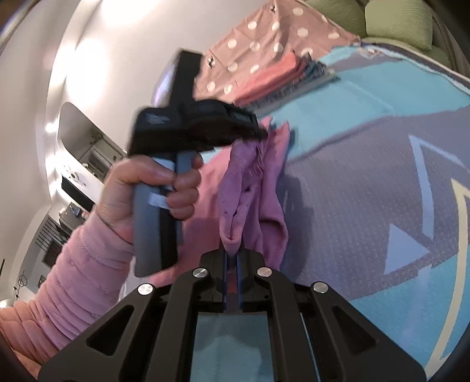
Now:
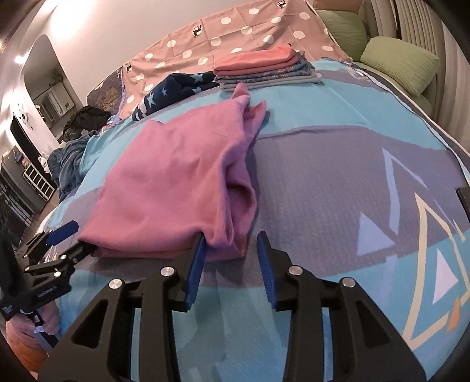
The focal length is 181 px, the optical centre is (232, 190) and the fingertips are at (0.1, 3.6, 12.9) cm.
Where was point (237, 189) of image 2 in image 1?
[270, 222]
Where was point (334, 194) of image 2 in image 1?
[360, 210]
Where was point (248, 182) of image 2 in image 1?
[278, 214]
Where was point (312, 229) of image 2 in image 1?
[338, 252]
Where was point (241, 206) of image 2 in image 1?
[274, 239]
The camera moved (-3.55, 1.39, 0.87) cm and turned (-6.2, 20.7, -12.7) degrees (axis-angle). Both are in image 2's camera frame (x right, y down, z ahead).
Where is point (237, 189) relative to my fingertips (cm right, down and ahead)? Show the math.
Match in image 1: (270, 222)
Lens distortion: small
Corrected for the turn = (270, 222) rotated by (6.2, -20.7, 12.7) degrees = (199, 202)
Parallax in x = 199 - 237 = -38 px
Pixels from centre = 199 - 232 = -33 px
Depth = (focal length · move right - pixels from centre · move ahead) / parallax = (181 · (-3.55) - (-33) · 0.87) / (-38) = (-642.55 - (-28.71)) / (-38) = -613.84 / (-38) = 16.2 cm
Right of the camera = (x - centre x) · depth / focal length = (237 - 232) · 16.2 / 181 = 0.4 cm
Down from the camera = (y - centre y) · depth / focal length = (189 - 190) · 16.2 / 181 = -0.1 cm
Offset = (right, down, depth) - fingertips = (0.4, -0.1, 16.2) - (0.1, 3.6, 12.9) = (0.3, -3.7, 3.3) cm
Between the fingers? no
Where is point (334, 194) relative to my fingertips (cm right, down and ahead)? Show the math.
Match in image 1: (360, 210)
Lens distortion: too large to triangulate
Estimated depth ≈ 13.2 cm
Right of the camera ≈ 8.3 cm
Down from the camera ≈ 0.3 cm
Offset = (right, down, depth) - fingertips = (8.3, 0.3, 13.2) - (0.1, 3.6, 12.9) = (8.2, -3.3, 0.3) cm
Between the fingers? no
